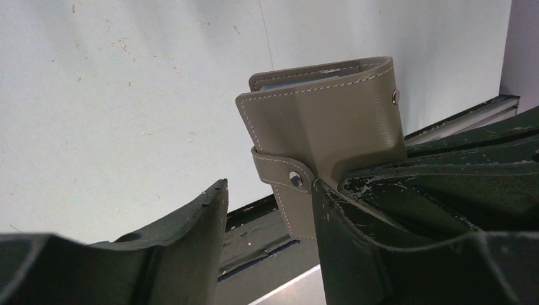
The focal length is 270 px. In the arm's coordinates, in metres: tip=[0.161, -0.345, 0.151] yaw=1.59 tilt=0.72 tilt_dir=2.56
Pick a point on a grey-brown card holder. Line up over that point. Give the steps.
Grey-brown card holder: at (324, 121)
Where the gripper would land: (260, 181)
Error right in the image ≈ 0.017 m
Error up in the image ≈ 0.039 m
Image right, in the arm's axes = (cos(yaw), sin(yaw)) = (cos(1.59), sin(1.59)) = (-0.019, 1.000)
Image up, in the arm's axes = (-sin(yaw), cos(yaw)) = (-1.000, -0.019)
Move = error right * image right + error up * image up = 0.017 * (-0.019, 1.000) + 0.039 * (-1.000, -0.019) = (-0.039, 0.016) m
Target = tip + move = (0.161, -0.345) + (-0.039, 0.016) = (0.122, -0.329) m
Length of the move = sqrt((-0.039)^2 + 0.016^2) = 0.042 m
Lined up already (within 0.02 m)? 0.042 >= 0.02, so no
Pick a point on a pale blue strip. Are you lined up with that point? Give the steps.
Pale blue strip: at (280, 84)
Where the gripper would land: (260, 181)
Error right in the image ≈ 0.007 m
Error up in the image ≈ 0.054 m
Image right, in the arm's axes = (cos(yaw), sin(yaw)) = (cos(1.59), sin(1.59)) = (-0.019, 1.000)
Image up, in the arm's axes = (-sin(yaw), cos(yaw)) = (-1.000, -0.019)
Move = error right * image right + error up * image up = 0.007 * (-0.019, 1.000) + 0.054 * (-1.000, -0.019) = (-0.054, 0.006) m
Target = tip + move = (0.161, -0.345) + (-0.054, 0.006) = (0.107, -0.339) m
Length of the move = sqrt((-0.054)^2 + 0.006^2) = 0.054 m
Lined up (within 0.02 m)? 0.054 >= 0.02, so no
